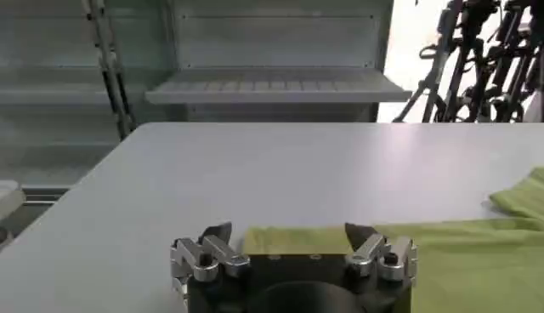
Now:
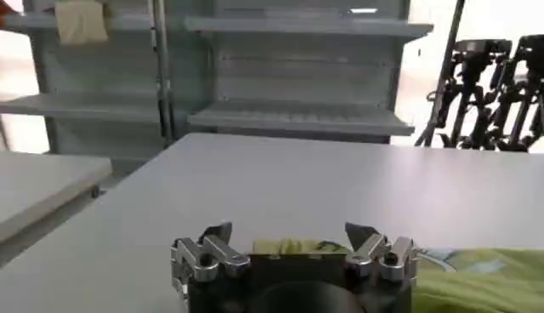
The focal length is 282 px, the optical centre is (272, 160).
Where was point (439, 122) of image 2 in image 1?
[436, 83]
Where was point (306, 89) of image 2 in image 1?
[284, 51]
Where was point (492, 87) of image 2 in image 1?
[497, 39]
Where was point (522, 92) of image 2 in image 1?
[522, 44]
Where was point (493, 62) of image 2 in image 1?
[498, 9]
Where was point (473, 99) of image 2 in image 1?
[472, 54]
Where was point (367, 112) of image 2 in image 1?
[355, 75]
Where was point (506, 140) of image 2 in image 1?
[503, 99]
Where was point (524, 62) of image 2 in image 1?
[528, 8]
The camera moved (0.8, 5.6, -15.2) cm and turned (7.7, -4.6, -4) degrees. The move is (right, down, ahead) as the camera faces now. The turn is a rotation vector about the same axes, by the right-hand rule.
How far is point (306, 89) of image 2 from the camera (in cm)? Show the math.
Same point in image 1: (284, 51)
Lens distortion: small
Corrected for the turn = (284, 51) rotated by (-7.7, 4.6, 4) degrees = (312, 94)
Disparity in x = 312 − 306 = 6 px, too small to triangulate
Depth ≈ 141.3 cm
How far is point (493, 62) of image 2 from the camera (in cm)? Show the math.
Same point in image 1: (498, 9)
Lens distortion: small
Corrected for the turn = (498, 9) rotated by (-7.7, 4.6, 4) degrees = (532, 63)
Disparity in x = 532 − 493 = 39 px
Pixels from centre = 532 − 272 = 260 px
Depth = (focal length × move right − pixels from centre × move ahead) ÷ disparity = (282 × 0.8 − 260 × (-15.2)) ÷ 39 = (225.6 − (-3952)) ÷ 39 = 4177.6 ÷ 39 = 107.1 cm
